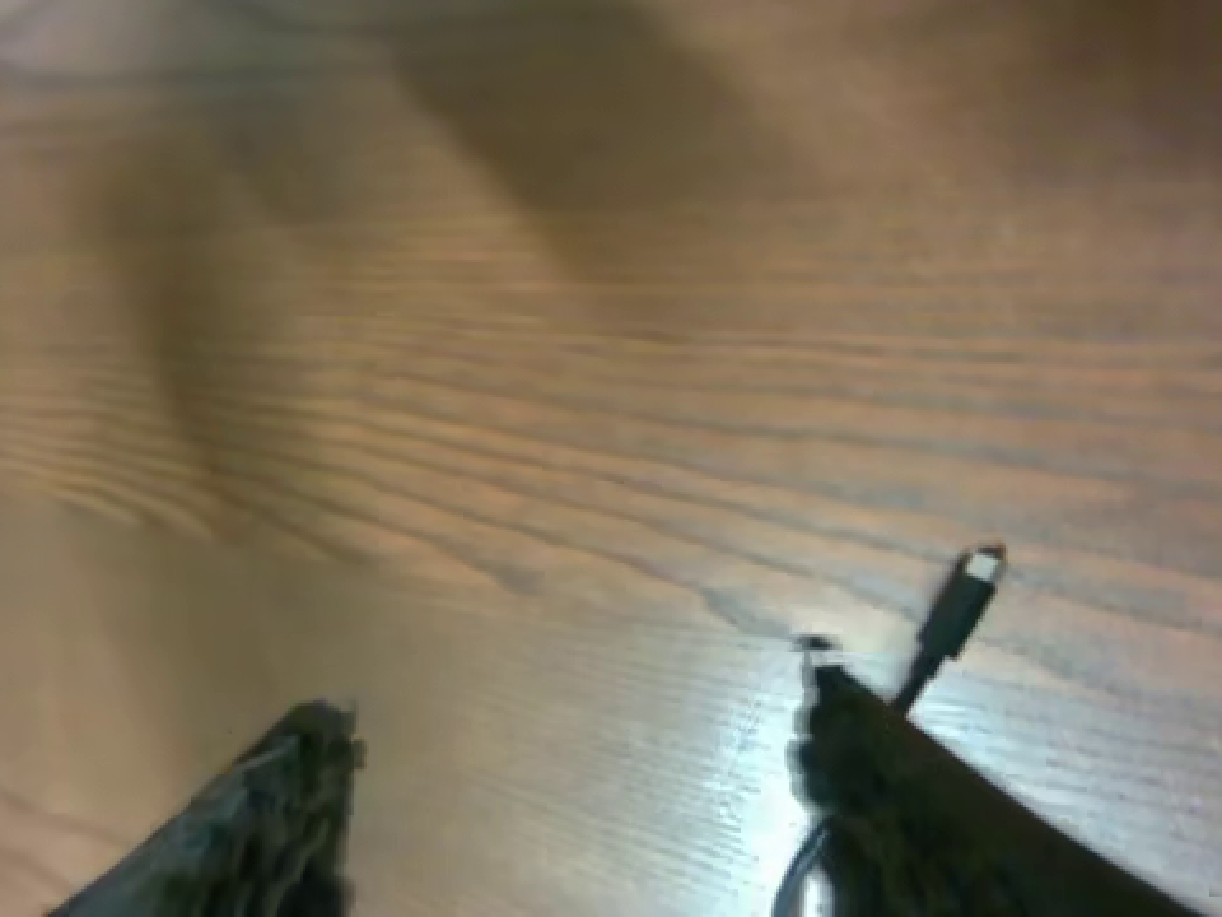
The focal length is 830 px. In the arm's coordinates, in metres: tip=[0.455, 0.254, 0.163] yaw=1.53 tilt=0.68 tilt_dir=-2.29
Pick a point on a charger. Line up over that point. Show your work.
Charger: pixel (966, 592)
Where the gripper would land: (862, 565)
Error right in the picture ≈ 0.027 m
Error up in the picture ≈ -0.005 m
Picture right, in the arm's axes = (cos(yaw), sin(yaw)) = (cos(1.53), sin(1.53)) = (0.041, 0.999)
Picture up, in the arm's axes = (-sin(yaw), cos(yaw)) = (-0.999, 0.041)
Move = error right × picture right + error up × picture up = 0.027 × (0.041, 0.999) + (-0.005) × (-0.999, 0.041) = (0.006, 0.027) m
Target = tip + move = (0.455, 0.254) + (0.006, 0.027) = (0.461, 0.281) m
Distance to move = √(0.006² + 0.027²) = 0.028 m
Lined up to begin with (within 0.02 m)? 0.028 ≥ 0.02, so no
